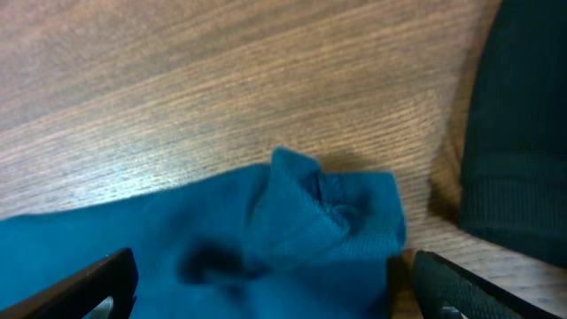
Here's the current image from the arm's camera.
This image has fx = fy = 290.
Operator: In terms of distance from the camera, does the surface at (x=324, y=140) exceed the surface at (x=547, y=169)?
Robot: Yes.
Operator: In terms of distance from the camera, does the surface at (x=563, y=73) exceed the surface at (x=187, y=305)?
Robot: No.
